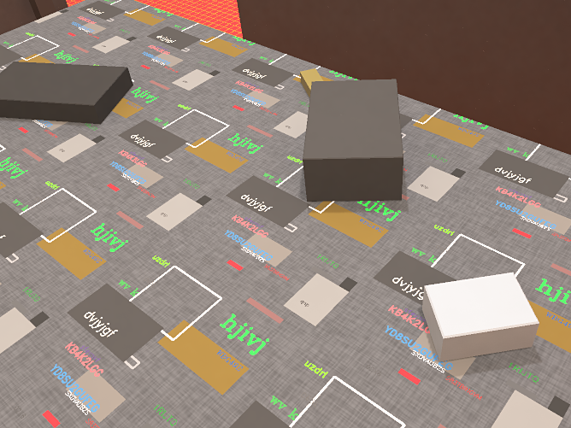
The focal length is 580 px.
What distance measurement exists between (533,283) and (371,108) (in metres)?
0.240

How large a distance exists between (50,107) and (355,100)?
378 mm

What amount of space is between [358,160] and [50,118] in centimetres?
41.8

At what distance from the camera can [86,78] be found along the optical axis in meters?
0.756

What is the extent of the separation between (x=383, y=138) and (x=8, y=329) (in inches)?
14.63

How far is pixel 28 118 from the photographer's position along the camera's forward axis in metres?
0.747

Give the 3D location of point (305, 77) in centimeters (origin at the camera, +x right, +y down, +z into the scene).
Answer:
(2.6, -17.3, 73.1)

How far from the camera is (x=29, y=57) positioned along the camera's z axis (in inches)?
34.59

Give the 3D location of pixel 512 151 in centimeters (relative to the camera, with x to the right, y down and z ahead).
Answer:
(24.4, -6.7, 60.6)

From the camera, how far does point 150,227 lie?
22.67 inches

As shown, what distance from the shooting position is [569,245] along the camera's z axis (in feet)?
1.642

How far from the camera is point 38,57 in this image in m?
0.876

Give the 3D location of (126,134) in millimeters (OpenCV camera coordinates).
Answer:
(-188, -95, 702)

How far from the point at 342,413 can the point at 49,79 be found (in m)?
0.584

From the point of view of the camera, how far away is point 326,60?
120.2 centimetres

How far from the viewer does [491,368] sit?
16.59 inches

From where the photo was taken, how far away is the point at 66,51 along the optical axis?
883 millimetres
